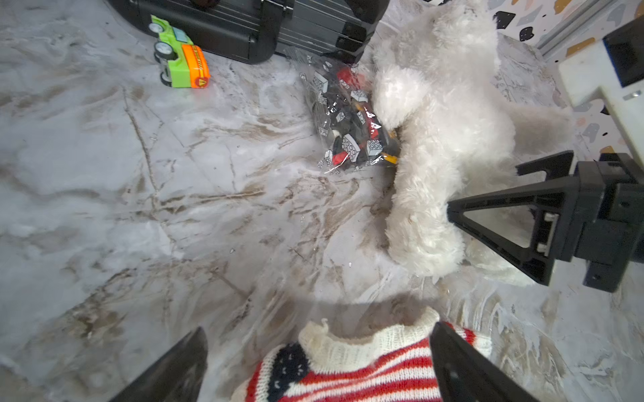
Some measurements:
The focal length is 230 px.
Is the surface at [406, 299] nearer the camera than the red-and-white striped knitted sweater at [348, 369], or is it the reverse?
The red-and-white striped knitted sweater at [348, 369]
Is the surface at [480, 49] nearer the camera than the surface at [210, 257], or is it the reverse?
The surface at [210, 257]
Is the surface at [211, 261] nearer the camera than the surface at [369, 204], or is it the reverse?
The surface at [211, 261]
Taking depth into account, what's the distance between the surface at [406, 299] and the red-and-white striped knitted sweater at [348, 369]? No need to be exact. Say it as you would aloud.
Ten centimetres
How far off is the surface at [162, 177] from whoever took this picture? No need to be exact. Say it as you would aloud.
Eighteen centimetres
